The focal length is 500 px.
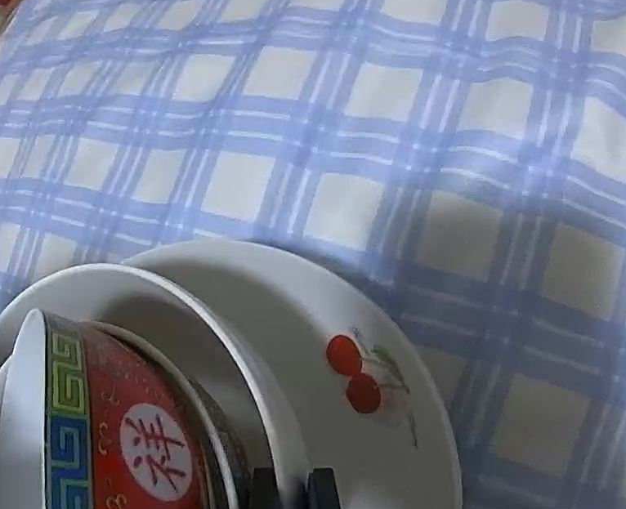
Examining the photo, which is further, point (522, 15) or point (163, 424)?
point (522, 15)

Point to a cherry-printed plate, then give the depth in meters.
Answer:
(368,384), 0.154 meters

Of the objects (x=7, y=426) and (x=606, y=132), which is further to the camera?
(x=606, y=132)

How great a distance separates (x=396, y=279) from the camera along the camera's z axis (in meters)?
0.182

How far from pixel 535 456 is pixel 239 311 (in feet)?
0.374

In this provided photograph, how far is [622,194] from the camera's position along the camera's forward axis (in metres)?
0.164

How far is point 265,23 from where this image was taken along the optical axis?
242 mm

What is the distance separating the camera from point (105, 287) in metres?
0.144

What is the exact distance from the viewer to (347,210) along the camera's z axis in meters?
0.197

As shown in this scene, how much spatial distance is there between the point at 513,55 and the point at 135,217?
0.189 m

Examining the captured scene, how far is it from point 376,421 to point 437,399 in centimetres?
2.0

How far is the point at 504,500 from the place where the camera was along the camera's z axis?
0.145 metres

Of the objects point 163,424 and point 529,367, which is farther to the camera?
point 529,367

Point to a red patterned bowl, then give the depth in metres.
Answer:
[131, 457], 0.091 metres

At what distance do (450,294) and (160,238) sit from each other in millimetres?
129

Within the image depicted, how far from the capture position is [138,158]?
0.243 meters

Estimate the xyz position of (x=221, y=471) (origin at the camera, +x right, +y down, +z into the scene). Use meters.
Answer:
(-0.021, 0.050, 0.108)

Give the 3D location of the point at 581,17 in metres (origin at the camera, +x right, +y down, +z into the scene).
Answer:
(0.126, -0.119, 0.197)

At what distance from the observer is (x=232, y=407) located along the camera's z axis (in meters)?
0.131
